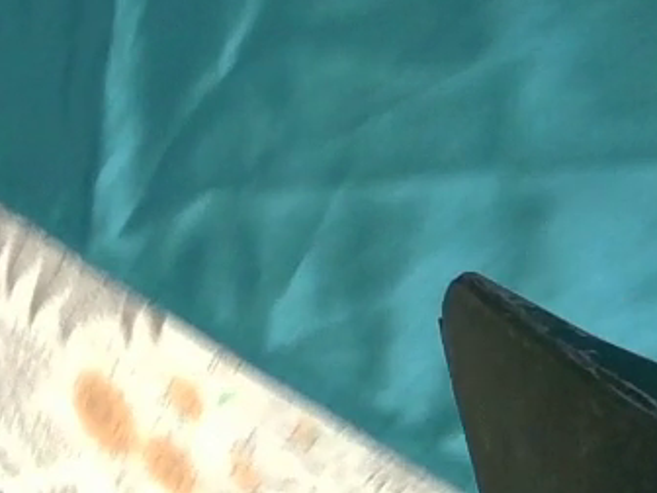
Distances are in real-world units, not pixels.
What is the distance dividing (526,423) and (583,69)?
12.7 cm

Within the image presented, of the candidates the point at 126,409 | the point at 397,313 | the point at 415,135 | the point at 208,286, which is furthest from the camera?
the point at 126,409

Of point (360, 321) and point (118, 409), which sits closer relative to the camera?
point (360, 321)

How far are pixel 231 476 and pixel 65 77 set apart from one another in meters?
0.171

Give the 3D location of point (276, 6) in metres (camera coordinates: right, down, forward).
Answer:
(-0.016, -0.074, 0.259)

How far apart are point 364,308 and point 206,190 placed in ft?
0.231

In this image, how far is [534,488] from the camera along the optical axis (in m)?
0.114

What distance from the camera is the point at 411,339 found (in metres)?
0.271

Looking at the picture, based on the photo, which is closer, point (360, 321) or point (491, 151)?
point (491, 151)

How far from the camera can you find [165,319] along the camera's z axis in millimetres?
334

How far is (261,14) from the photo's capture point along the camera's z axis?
0.263 meters

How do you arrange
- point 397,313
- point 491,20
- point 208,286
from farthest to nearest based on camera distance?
point 208,286 > point 397,313 > point 491,20

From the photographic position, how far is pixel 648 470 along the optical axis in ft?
0.282

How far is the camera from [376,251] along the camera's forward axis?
0.268 meters

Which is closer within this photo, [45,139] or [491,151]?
[491,151]

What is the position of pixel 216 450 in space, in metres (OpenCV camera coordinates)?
(-0.046, 0.081, 0.341)

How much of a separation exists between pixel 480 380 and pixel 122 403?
0.263 m

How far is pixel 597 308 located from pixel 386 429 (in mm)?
85

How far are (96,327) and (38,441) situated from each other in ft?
0.313

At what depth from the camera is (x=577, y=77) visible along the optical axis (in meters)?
0.219

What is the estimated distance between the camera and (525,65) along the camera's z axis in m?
0.225

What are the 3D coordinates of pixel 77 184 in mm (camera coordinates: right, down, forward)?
(-103, -25, 336)

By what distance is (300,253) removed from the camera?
28.4cm
